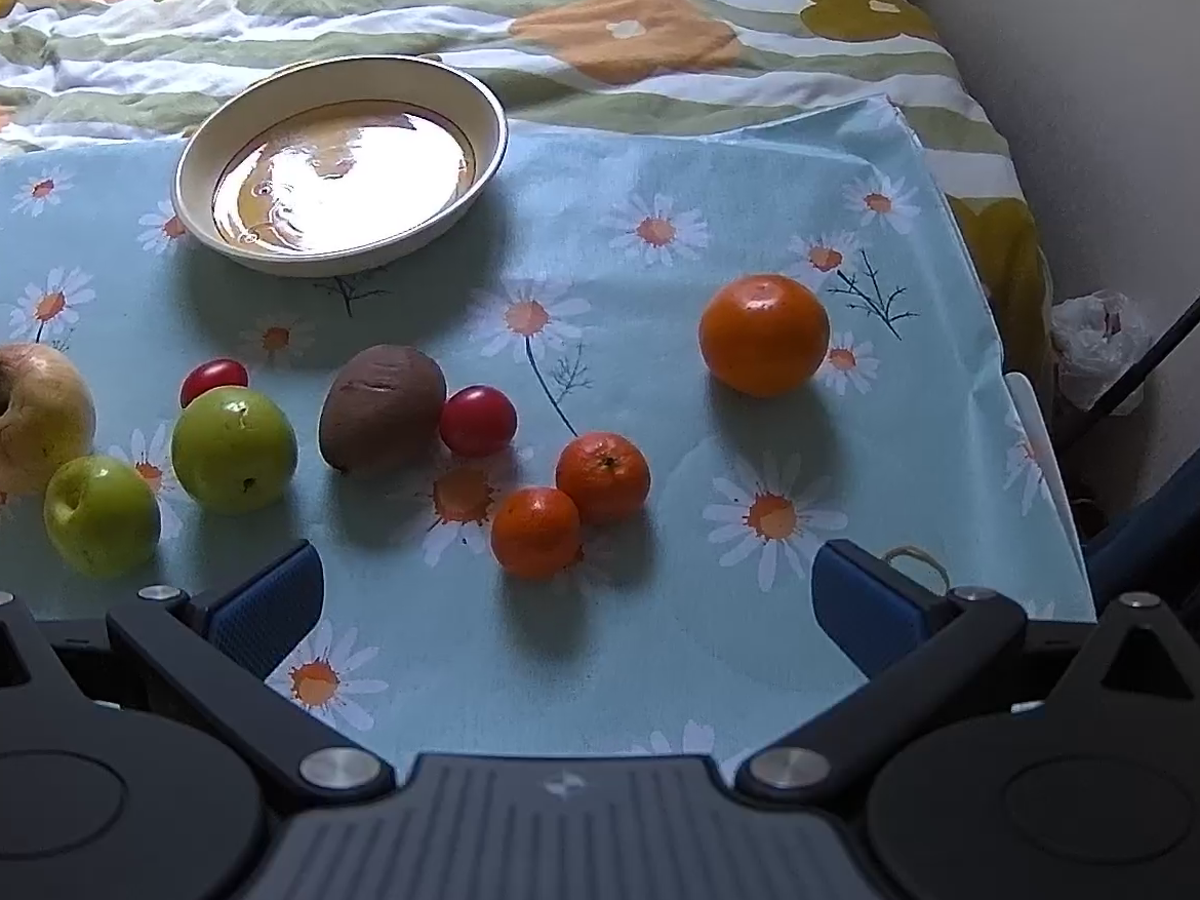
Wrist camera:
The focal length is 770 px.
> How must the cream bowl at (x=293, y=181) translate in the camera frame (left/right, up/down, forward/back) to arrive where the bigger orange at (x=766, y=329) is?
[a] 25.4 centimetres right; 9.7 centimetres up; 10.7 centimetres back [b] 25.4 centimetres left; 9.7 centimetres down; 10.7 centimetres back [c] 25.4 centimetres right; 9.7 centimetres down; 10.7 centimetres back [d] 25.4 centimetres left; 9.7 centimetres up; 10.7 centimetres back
c
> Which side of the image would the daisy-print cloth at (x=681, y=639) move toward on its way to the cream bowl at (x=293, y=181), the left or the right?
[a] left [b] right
a
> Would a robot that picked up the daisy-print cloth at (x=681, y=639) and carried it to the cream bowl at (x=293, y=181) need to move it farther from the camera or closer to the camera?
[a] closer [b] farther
b
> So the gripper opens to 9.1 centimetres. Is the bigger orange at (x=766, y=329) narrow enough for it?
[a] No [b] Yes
b
